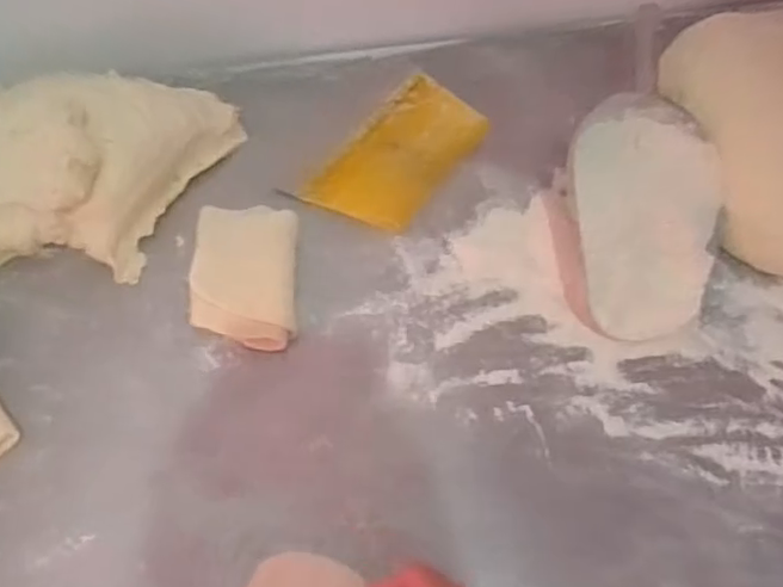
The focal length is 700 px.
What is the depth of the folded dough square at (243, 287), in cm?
59.2
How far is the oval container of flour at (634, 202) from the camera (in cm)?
60.0
